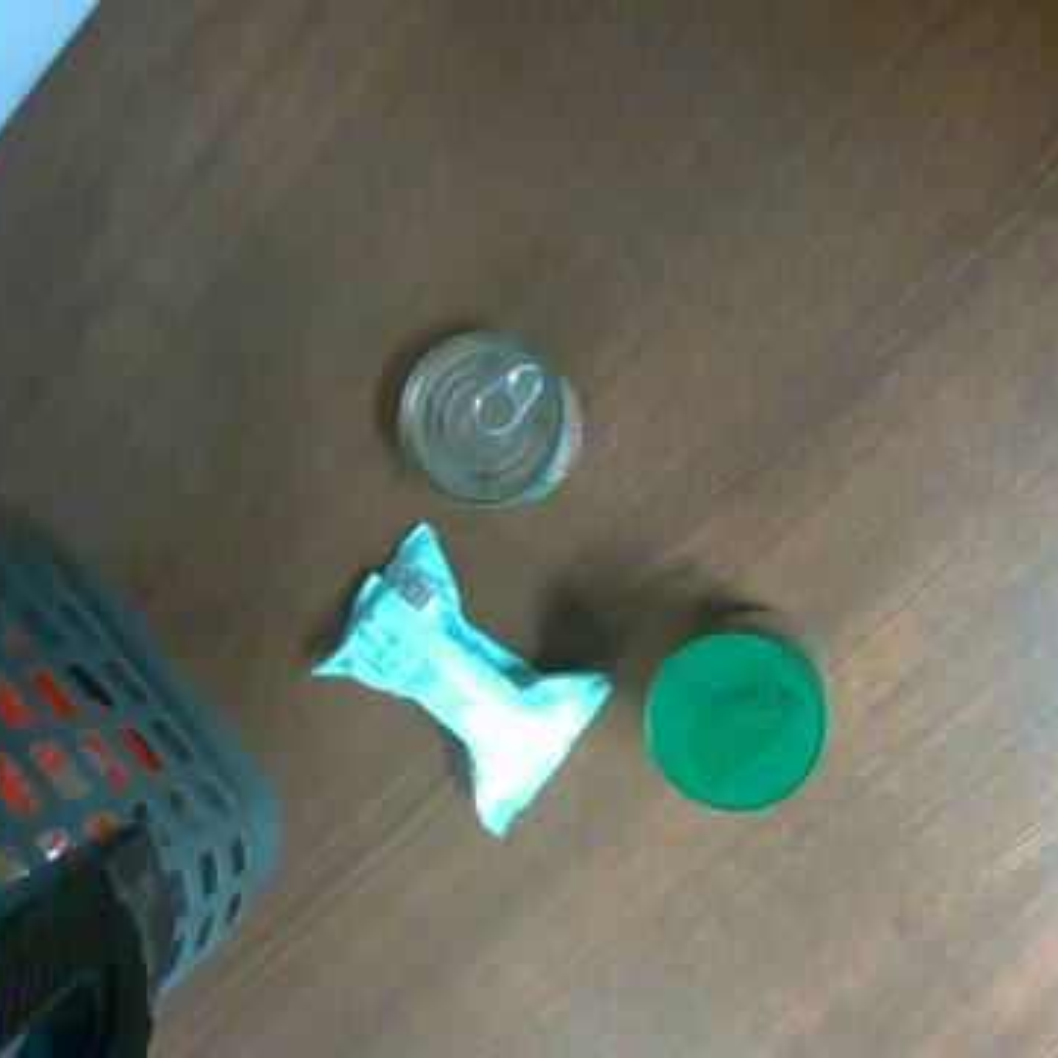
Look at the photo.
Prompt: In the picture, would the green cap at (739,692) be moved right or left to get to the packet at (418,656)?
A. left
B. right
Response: A. left

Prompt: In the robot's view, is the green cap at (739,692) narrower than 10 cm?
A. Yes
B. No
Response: A. Yes

